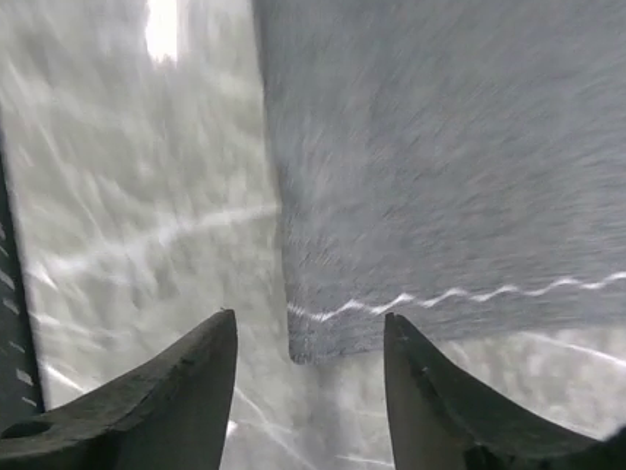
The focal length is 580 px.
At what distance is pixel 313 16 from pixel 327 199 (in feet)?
0.22

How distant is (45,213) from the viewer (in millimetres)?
224

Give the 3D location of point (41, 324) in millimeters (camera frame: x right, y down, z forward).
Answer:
(-110, 36, 233)

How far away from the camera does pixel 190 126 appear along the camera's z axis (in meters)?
0.22

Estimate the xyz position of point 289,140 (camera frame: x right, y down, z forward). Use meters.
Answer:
(-0.009, -0.035, 0.218)

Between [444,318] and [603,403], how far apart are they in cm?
8.4

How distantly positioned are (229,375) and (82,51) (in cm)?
14.0

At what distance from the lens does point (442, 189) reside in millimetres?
218

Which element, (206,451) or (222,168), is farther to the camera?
(222,168)

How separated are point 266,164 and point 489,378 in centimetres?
12.9

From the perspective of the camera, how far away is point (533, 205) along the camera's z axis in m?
0.22

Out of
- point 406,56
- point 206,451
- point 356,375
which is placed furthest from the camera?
point 356,375

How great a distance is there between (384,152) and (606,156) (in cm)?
8.6

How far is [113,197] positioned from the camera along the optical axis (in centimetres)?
22.3

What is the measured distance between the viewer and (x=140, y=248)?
0.745ft

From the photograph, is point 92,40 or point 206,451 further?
point 92,40

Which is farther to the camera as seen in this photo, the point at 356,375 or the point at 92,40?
the point at 356,375

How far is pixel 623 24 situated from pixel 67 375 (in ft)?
0.84

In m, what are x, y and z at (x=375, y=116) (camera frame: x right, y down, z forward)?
(0.023, -0.044, 0.214)

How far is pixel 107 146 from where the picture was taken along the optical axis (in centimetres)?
21.9

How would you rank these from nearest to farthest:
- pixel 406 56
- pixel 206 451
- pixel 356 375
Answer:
pixel 206 451, pixel 406 56, pixel 356 375

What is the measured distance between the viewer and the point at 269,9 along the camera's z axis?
210mm

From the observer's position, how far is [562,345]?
0.777 ft
